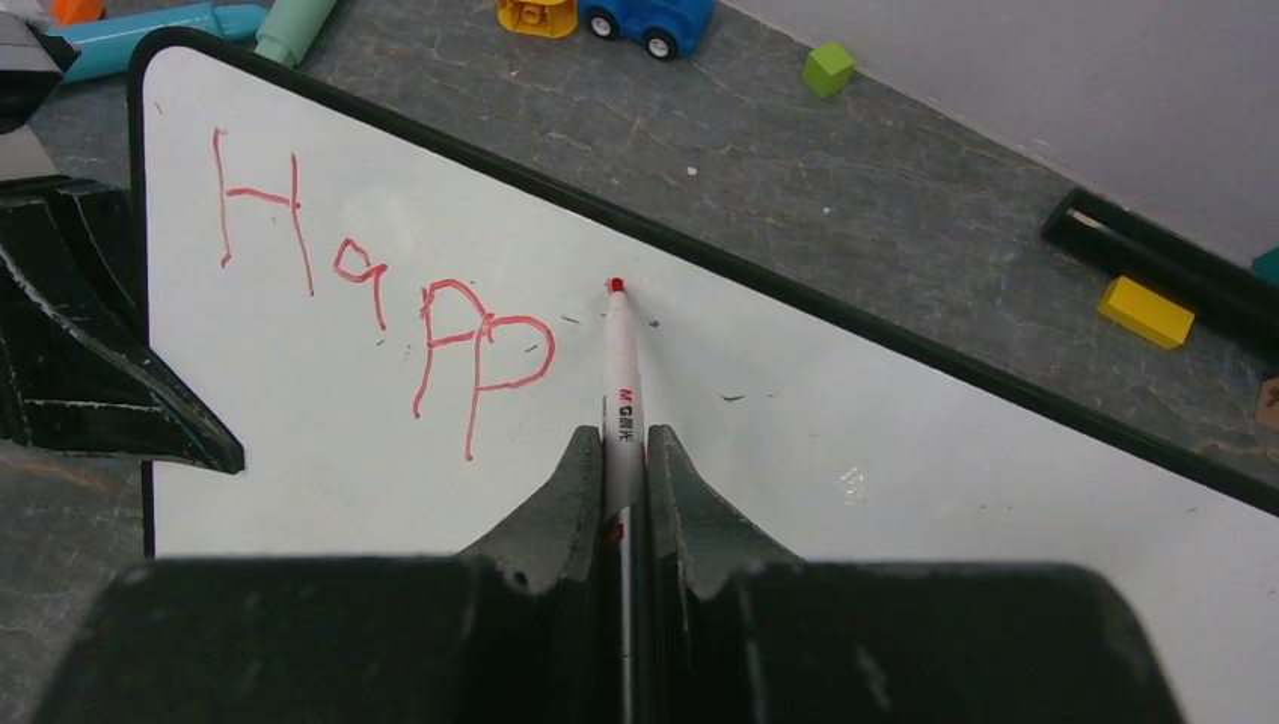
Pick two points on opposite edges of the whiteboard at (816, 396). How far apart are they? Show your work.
True size ~ 33.4 cm
Edges: (150, 291), (1187, 456)
Apparent size = sqrt((1187 - 150)**2 + (456 - 291)**2) = 1050 px
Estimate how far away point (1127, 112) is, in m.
0.413
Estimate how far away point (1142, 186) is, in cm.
44.3
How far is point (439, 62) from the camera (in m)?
0.492
